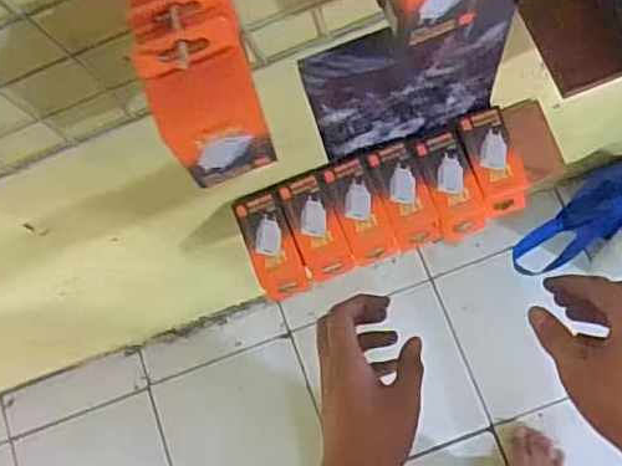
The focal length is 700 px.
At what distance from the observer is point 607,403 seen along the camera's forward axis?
16.50 inches

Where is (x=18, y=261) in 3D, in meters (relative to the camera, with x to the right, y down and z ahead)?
(-0.322, 0.031, 0.777)

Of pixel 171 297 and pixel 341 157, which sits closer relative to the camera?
pixel 341 157

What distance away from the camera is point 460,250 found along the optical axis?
4.602ft

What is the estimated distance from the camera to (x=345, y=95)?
27.44 inches

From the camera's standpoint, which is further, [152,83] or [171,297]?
[171,297]

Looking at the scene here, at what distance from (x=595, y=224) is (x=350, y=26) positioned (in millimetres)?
813

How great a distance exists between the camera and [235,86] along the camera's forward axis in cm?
40.6

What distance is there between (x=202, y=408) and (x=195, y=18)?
42.76 inches

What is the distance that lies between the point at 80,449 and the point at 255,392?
34.8 cm

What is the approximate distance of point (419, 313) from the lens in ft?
4.522

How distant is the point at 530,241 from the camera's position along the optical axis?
1263 millimetres

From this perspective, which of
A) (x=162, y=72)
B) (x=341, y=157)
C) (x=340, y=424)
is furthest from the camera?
(x=341, y=157)

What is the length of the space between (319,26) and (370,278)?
0.896 metres

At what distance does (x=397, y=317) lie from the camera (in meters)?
1.381

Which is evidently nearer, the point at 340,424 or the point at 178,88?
the point at 178,88

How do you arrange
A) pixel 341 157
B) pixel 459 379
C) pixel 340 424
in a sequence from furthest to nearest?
pixel 459 379 → pixel 341 157 → pixel 340 424

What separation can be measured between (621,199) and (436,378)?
0.469 metres

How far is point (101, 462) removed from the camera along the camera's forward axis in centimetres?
134.4

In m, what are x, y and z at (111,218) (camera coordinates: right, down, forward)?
(-0.215, -0.016, 0.761)

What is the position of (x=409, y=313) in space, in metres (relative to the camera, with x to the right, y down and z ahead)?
(0.193, 0.158, 1.377)

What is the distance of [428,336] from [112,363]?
2.018 ft

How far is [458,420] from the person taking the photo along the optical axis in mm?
1320
